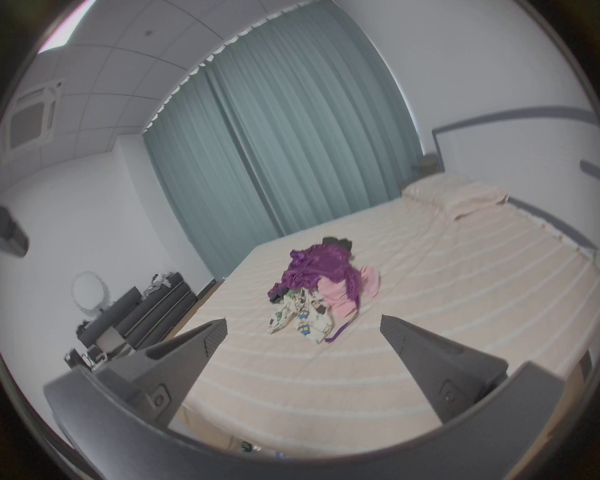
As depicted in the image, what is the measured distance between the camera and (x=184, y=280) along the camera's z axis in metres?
2.105

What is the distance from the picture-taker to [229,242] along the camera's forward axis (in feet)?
7.192

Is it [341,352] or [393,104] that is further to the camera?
[393,104]

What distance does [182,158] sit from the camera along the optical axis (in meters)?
1.783

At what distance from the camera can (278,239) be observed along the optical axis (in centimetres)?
164.3

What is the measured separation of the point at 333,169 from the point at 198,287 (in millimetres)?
2563

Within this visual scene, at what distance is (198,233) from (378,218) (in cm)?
243.7

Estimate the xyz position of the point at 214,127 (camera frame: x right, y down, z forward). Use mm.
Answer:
(-1011, -1332, 1541)

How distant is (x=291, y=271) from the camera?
686 mm

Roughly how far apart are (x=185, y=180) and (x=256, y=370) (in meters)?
2.465

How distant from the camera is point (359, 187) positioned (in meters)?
1.533

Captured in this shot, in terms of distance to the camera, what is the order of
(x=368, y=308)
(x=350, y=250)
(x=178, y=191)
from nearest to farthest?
(x=368, y=308)
(x=350, y=250)
(x=178, y=191)

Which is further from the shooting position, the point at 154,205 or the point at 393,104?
the point at 154,205

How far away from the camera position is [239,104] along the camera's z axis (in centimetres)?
138.0

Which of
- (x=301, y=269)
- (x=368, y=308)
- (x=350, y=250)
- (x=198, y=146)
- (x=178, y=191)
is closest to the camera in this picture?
(x=368, y=308)

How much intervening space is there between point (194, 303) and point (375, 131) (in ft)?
10.576

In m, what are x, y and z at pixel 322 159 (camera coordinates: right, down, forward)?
(0.230, -0.798, 1.492)

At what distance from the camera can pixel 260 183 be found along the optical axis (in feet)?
5.678

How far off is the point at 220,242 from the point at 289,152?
1572 mm

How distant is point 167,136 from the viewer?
167.2 centimetres

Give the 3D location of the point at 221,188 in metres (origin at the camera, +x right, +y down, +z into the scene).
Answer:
(-0.987, -0.648, 1.866)

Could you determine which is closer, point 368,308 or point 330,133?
point 368,308

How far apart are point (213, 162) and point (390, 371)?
2299 mm
